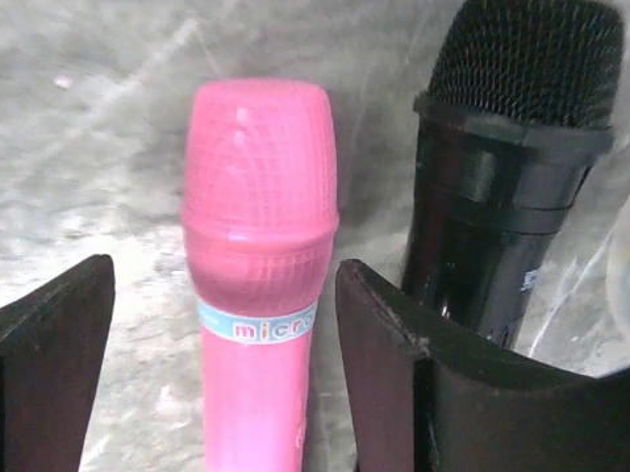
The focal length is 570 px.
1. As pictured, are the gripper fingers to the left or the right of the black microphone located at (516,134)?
Left
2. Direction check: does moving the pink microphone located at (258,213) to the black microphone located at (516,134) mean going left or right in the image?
Right
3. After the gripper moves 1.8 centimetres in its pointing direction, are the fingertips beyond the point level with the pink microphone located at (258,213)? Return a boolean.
True
